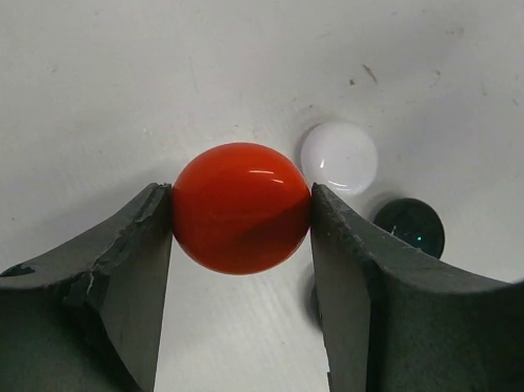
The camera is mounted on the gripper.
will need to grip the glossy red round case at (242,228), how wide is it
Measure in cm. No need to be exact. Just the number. 4
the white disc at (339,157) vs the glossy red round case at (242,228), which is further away white disc
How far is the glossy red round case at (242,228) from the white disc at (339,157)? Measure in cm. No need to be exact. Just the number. 13
